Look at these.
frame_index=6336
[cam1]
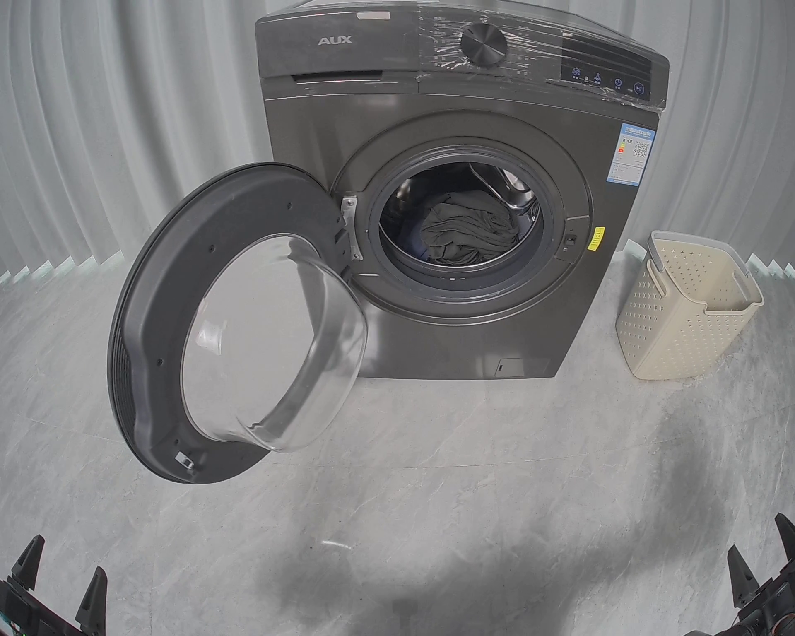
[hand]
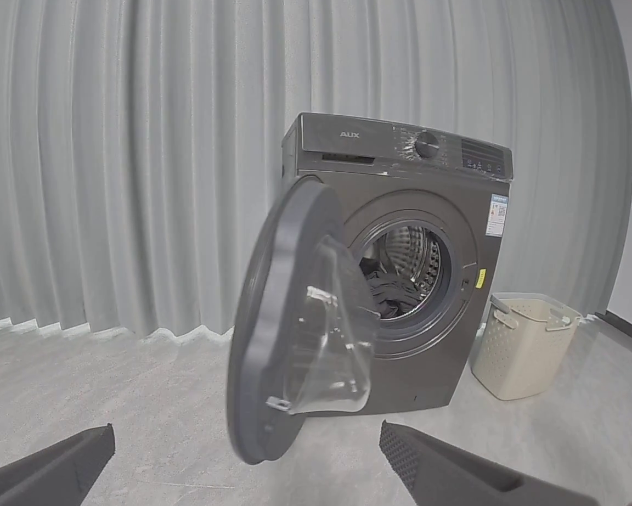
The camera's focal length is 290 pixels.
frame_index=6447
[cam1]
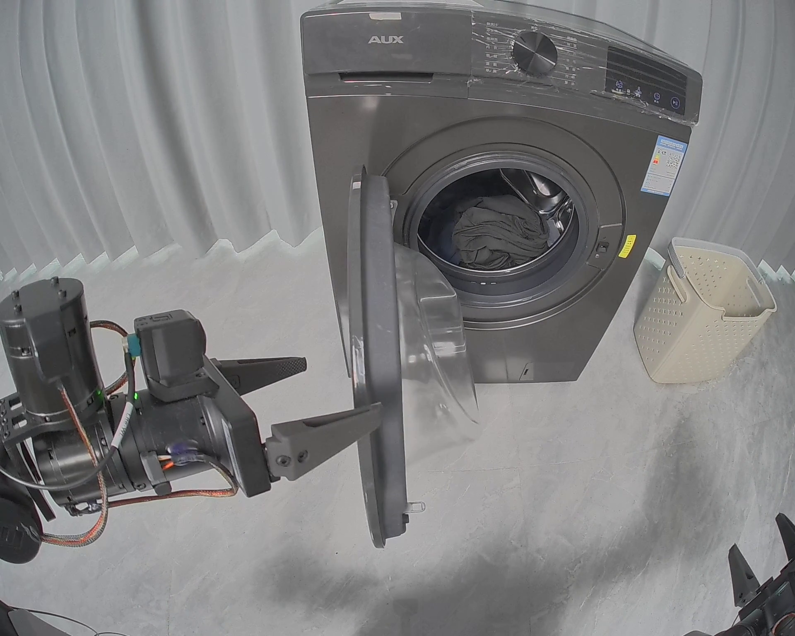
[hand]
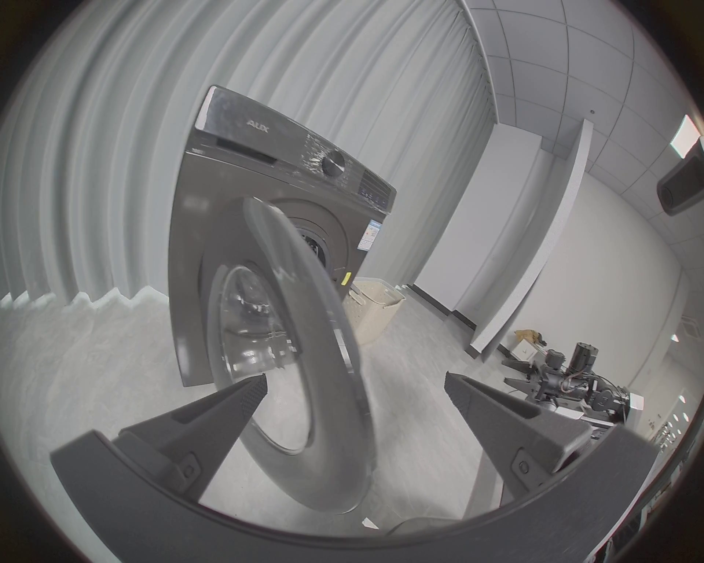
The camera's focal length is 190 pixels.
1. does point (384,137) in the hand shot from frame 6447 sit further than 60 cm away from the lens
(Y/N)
Y
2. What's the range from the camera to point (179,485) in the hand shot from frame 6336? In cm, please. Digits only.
49.5
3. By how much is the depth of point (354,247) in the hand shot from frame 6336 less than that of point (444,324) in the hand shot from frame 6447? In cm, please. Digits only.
144.8
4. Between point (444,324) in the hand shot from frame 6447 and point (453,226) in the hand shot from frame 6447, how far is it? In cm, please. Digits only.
135.2
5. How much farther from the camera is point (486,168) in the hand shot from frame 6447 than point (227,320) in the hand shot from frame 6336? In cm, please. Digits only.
82.3
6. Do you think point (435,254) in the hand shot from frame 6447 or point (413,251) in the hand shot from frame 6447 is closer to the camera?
point (413,251) in the hand shot from frame 6447
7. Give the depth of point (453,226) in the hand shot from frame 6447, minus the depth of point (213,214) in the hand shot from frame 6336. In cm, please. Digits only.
133.2
